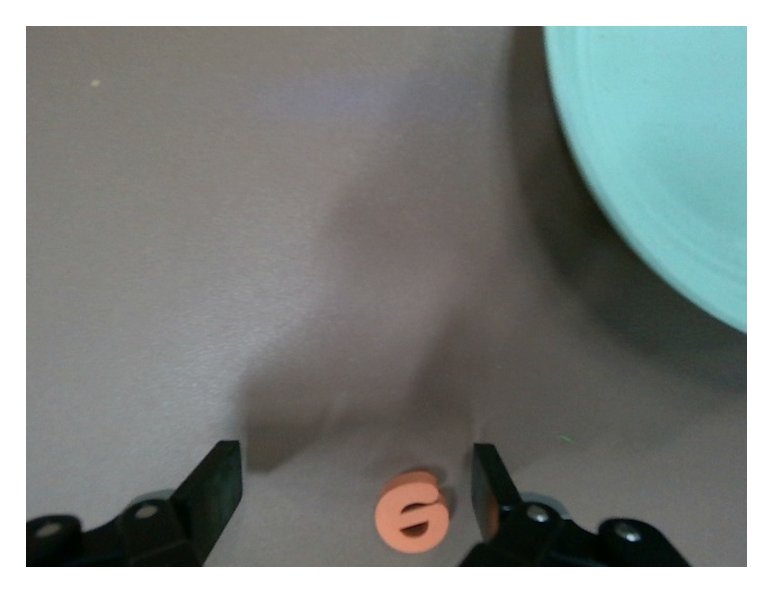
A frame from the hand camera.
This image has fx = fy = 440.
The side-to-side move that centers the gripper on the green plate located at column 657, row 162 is 9 centimetres to the right.
